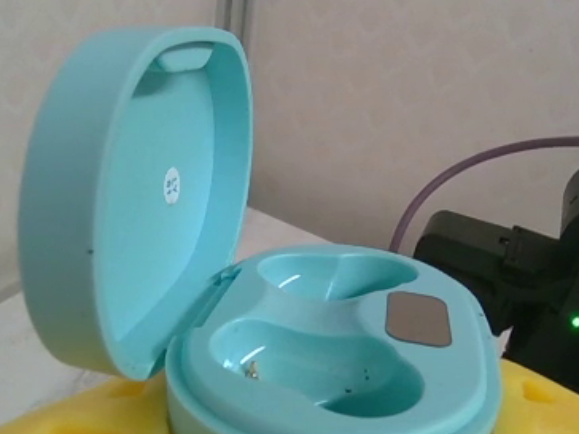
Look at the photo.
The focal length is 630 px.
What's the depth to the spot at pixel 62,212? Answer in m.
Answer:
About 0.066 metres from the camera.
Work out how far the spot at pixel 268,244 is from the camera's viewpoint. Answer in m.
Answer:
0.766 metres from the camera.
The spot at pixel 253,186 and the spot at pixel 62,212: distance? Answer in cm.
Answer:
Best guess: 84.9 centimetres.
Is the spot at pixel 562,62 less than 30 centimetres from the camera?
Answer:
no
